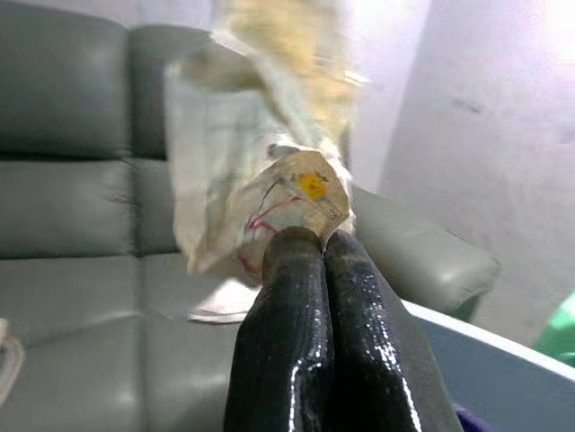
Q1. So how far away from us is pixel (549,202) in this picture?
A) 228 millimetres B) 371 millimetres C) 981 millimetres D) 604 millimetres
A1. C

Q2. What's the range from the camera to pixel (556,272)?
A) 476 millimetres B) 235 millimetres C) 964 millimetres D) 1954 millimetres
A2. C

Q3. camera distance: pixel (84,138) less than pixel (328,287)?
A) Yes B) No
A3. B

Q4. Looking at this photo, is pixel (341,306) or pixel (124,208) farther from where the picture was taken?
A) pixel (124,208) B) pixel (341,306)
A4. A

